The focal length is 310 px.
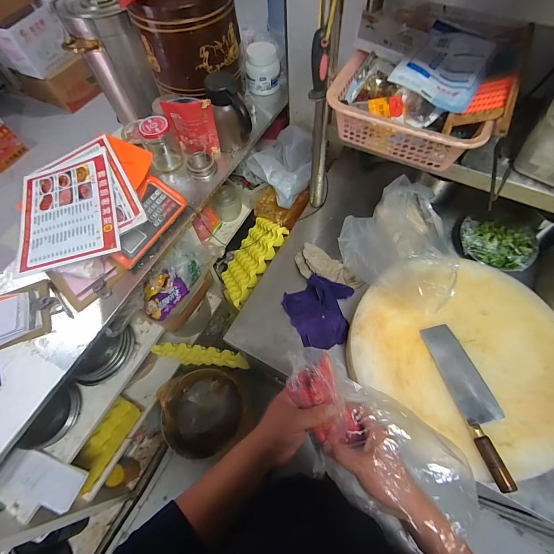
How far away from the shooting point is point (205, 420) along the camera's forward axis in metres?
1.16

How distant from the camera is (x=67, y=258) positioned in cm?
65.5

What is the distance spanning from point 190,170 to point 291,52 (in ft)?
1.56

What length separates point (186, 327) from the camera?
1.24 metres

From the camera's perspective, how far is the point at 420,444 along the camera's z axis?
1.376 feet

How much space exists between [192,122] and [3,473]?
1.05 metres

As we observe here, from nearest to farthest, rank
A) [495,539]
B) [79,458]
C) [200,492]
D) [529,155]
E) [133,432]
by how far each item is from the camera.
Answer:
1. [200,492]
2. [529,155]
3. [79,458]
4. [133,432]
5. [495,539]

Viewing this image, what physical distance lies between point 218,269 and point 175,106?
23.12 inches

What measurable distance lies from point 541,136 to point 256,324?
699 mm

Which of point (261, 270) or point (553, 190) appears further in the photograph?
point (261, 270)

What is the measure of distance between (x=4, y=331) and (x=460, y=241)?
45.77 inches

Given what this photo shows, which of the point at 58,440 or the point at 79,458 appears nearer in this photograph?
the point at 58,440

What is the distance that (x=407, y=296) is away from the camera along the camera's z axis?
1.997 feet

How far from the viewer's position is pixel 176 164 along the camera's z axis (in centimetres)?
92.9

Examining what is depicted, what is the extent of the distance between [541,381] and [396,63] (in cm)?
71.9

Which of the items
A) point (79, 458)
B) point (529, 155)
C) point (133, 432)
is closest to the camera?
point (529, 155)

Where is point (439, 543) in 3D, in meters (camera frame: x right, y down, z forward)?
(0.189, 0.310, 0.356)

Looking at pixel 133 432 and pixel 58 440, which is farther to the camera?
pixel 133 432

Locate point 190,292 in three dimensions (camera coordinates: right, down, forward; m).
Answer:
(-0.253, 0.047, 0.899)

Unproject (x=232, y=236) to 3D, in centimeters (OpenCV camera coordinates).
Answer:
(-17.1, -15.5, 116.9)

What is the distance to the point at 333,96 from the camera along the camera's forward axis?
593 mm

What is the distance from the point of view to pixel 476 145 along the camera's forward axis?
0.52 metres

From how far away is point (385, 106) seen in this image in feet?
1.95
